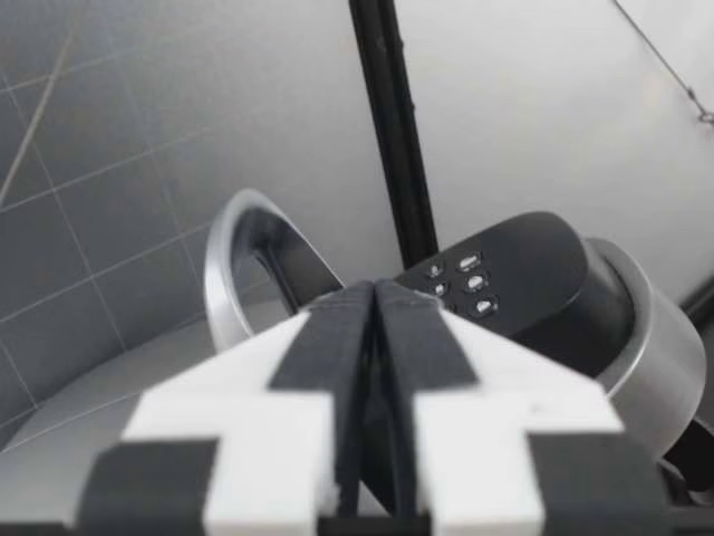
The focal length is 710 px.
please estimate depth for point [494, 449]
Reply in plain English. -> Looks like 6 cm.
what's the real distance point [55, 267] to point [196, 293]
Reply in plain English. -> 8 cm
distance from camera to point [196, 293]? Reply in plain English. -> 39 cm.
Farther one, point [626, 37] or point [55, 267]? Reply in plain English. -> Point [626, 37] is the farther one.
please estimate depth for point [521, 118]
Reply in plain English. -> Looks like 50 cm.
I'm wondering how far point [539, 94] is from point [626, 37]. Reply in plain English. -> About 10 cm apart.
